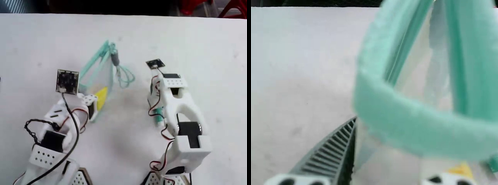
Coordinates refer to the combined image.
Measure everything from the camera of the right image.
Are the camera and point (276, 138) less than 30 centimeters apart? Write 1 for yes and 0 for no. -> 1
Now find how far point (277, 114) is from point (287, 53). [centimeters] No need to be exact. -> 12
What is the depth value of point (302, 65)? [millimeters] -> 298
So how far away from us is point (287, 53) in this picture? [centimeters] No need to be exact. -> 31
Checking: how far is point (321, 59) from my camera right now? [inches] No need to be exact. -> 12
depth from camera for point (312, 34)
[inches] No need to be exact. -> 14
